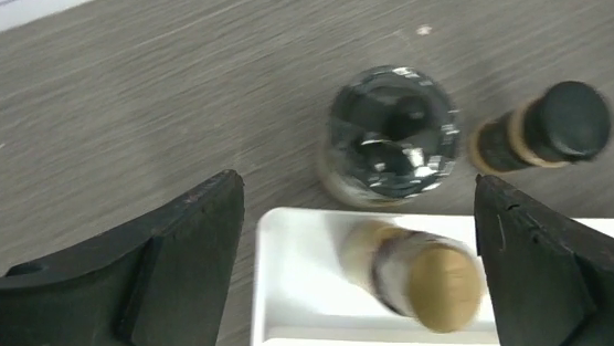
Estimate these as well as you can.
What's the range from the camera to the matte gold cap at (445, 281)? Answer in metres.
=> 0.161 metres or so.
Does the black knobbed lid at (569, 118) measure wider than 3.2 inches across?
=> no
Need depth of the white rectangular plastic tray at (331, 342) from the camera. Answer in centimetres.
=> Maybe 27.5 centimetres.
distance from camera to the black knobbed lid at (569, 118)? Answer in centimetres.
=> Close to 23.3 centimetres.
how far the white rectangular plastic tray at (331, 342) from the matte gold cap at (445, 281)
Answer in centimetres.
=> ~14.2 centimetres
